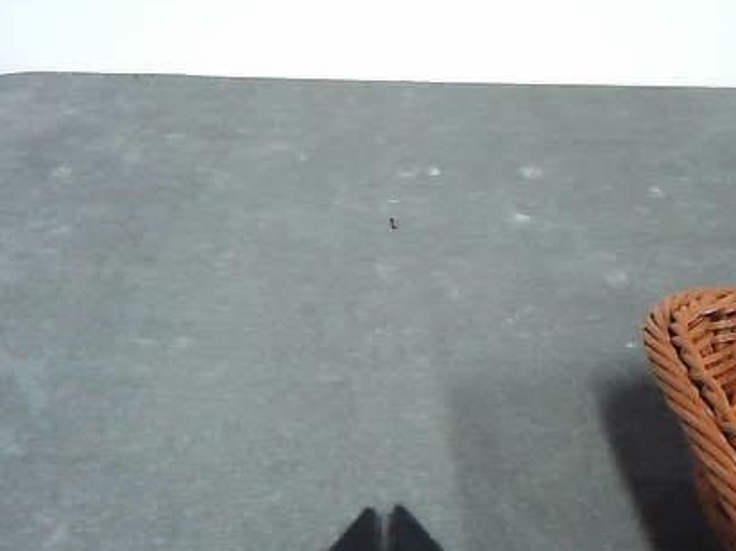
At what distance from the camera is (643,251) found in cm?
45.9

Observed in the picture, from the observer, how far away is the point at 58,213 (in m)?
0.486

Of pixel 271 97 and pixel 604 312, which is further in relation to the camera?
pixel 271 97

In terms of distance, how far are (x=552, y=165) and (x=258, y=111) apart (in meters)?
0.237

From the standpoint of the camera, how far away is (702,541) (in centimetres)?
27.3

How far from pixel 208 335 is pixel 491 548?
0.566ft

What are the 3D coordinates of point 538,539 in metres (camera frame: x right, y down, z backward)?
(0.059, 0.091, -0.273)

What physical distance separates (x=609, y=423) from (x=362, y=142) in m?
0.333

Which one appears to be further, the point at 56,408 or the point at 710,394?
the point at 56,408

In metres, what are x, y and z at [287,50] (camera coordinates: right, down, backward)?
(-0.069, -0.193, -0.721)

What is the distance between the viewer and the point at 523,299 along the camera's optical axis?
16.27 inches

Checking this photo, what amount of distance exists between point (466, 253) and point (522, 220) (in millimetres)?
57

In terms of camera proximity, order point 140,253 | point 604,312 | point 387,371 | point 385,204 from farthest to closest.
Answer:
point 385,204
point 140,253
point 604,312
point 387,371

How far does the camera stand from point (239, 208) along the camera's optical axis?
0.500 meters

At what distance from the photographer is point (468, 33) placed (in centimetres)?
71.4

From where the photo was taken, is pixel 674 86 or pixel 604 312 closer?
pixel 604 312

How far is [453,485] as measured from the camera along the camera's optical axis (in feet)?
0.971

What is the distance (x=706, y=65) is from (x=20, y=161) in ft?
1.864

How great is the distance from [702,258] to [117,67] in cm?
51.6

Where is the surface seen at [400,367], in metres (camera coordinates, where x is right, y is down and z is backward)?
(0.014, 0.041, -0.359)

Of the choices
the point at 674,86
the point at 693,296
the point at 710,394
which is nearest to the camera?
the point at 710,394

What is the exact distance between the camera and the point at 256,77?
73.6 cm

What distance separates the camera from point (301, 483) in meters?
0.296
